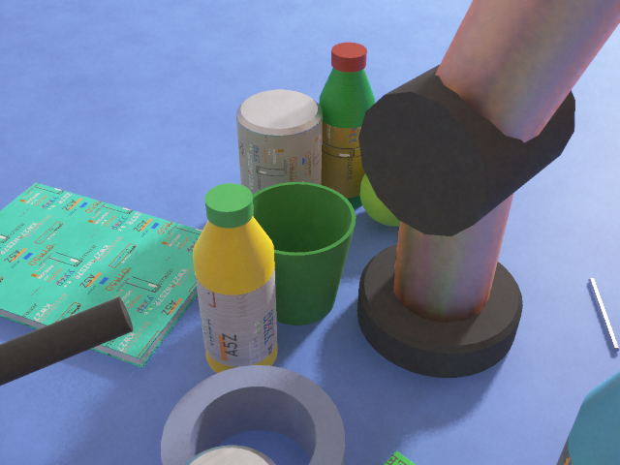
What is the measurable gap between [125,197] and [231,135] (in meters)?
0.147

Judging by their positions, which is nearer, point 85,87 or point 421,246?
point 421,246

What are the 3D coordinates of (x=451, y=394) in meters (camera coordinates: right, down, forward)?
(0.102, 0.117, 0.508)

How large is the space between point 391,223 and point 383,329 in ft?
0.474

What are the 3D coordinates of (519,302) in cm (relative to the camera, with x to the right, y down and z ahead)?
(15.9, 5.3, 53.2)

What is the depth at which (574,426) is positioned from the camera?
0.337m

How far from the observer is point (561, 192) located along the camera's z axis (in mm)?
697

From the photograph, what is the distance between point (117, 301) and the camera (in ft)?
1.323

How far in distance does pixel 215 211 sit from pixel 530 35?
20.6cm

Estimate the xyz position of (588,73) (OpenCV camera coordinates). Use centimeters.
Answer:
(35.3, -20.2, 89.2)

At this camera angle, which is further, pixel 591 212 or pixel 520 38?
pixel 591 212

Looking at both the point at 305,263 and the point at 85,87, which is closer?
the point at 305,263

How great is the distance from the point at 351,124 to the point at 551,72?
26.2 cm

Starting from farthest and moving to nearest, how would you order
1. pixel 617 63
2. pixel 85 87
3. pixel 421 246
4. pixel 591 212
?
pixel 617 63 → pixel 85 87 → pixel 591 212 → pixel 421 246

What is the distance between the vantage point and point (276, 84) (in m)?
0.863

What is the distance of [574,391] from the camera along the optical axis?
511 millimetres

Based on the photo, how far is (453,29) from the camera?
990 millimetres

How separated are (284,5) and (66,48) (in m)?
0.323

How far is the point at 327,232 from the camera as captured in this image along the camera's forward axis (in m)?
0.570

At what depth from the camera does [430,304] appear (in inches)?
19.98

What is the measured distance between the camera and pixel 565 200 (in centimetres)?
68.7

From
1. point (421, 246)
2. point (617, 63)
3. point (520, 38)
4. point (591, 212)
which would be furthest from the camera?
point (617, 63)

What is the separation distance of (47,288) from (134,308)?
0.078 metres
